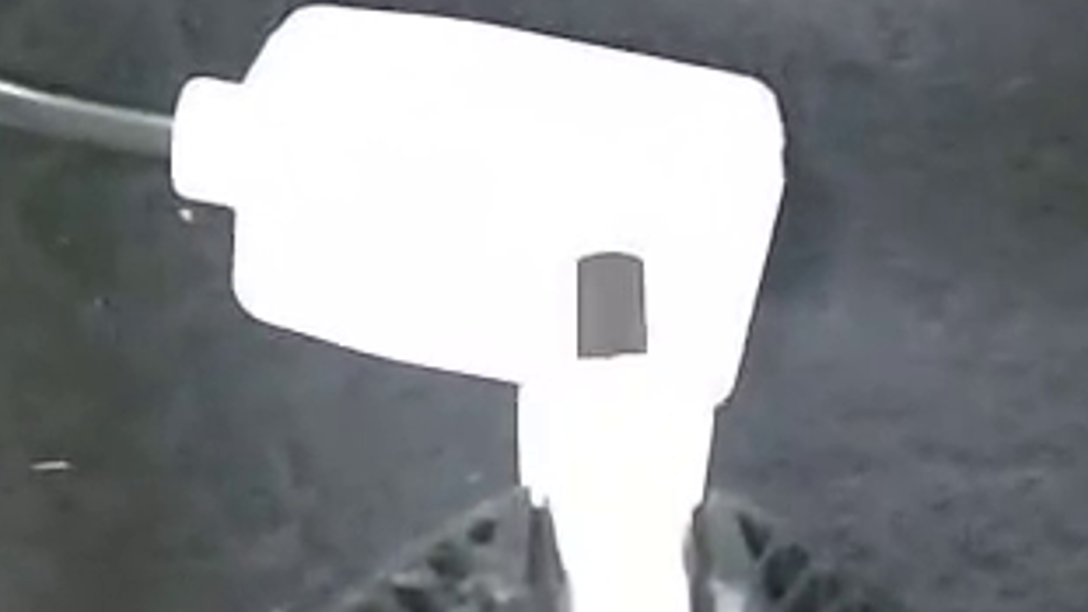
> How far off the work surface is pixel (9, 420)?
0.0 centimetres.
